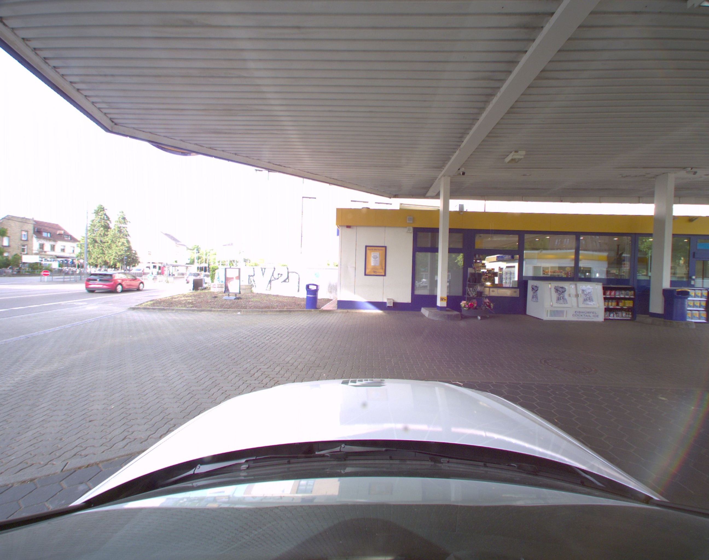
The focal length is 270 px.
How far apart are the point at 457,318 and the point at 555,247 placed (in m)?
9.18

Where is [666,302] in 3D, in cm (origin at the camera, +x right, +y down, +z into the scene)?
(919, 72, 795)

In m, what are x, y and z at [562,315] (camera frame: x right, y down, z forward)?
(6.30, 1.14, 8.23)

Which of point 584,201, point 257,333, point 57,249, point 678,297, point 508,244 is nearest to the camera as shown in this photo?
point 257,333

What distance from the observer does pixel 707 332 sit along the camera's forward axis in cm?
693

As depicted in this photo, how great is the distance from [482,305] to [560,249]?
9.10 metres

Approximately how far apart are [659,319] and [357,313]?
9.09 m

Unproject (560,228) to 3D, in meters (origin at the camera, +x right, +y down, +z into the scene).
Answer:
(6.83, -1.67, 9.04)

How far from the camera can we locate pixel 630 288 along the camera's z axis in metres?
8.75

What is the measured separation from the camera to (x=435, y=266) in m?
9.39

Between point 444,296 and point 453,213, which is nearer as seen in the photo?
point 444,296

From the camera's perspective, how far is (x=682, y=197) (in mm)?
10458

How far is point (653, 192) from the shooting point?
8424mm

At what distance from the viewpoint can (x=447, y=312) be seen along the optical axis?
25.9 feet

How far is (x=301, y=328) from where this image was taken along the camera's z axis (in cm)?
695

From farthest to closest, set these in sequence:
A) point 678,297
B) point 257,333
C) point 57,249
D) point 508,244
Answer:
point 57,249
point 508,244
point 678,297
point 257,333

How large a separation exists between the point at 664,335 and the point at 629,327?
2.28 ft

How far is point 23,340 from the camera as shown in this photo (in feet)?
20.8

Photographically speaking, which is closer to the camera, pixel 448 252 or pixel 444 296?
pixel 444 296

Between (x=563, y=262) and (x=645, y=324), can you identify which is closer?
(x=645, y=324)

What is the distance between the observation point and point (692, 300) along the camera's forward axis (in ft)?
28.1

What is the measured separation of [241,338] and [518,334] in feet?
21.6

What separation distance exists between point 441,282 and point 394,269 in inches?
67.9
